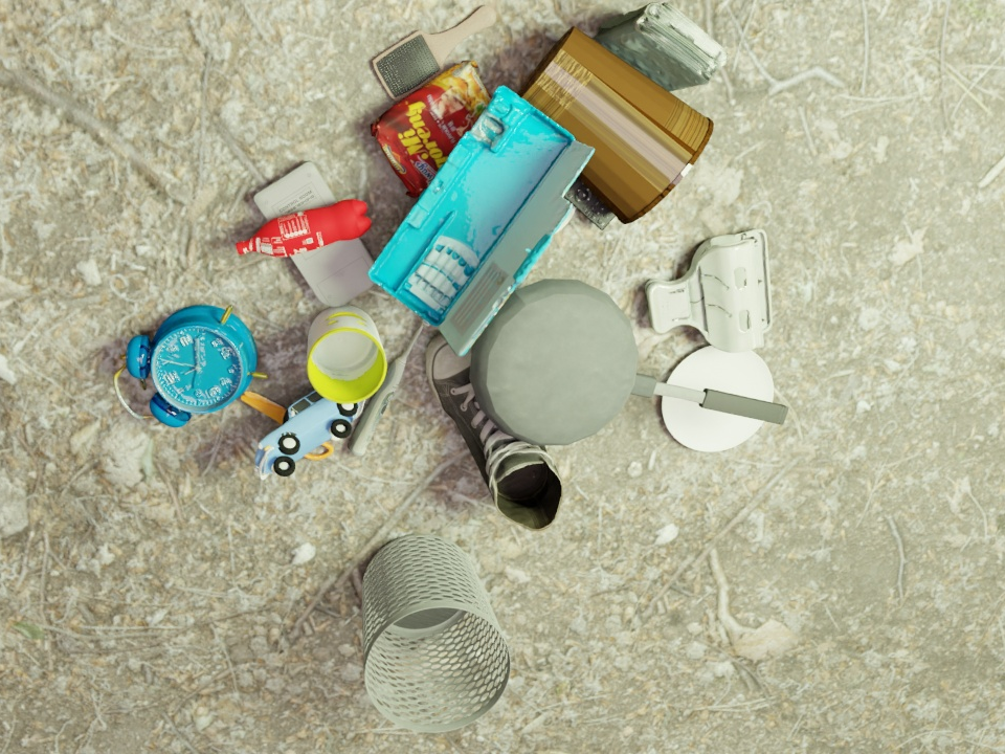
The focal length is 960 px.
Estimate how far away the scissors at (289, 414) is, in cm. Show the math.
Edges: (247, 405), (337, 405)
Real size across the view ≈ 10.4 cm
Apparent size = 337 − 247 = 90 px
Distance from the camera = focal length × real size / apparent size = 960 × 10.4 / 90 = 110.9 cm
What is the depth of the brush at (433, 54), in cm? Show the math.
Edges: (379, 83), (496, 9)
Real size across the view ≈ 14.1 cm
Apparent size = √((496 − 379)² + (83 − 9)²) = 138 px
Distance from the camera = focal length × real size / apparent size = 960 × 14.1 / 138 = 98.1 cm
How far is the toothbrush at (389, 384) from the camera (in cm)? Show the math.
Edges: (419, 324), (351, 455)
Real size across the view ≈ 16.7 cm
Apparent size = √((419 − 351)² + (455 − 324)²) = 148 px
Distance from the camera = focal length × real size / apparent size = 960 × 16.7 / 148 = 108.3 cm
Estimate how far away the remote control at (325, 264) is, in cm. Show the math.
Edges: (281, 176), (357, 296)
Real size across the view ≈ 15.3 cm
Apparent size = √((357 − 281)² + (296 − 176)²) = 142 px
Distance from the camera = focal length × real size / apparent size = 960 × 15.3 / 142 = 103.4 cm
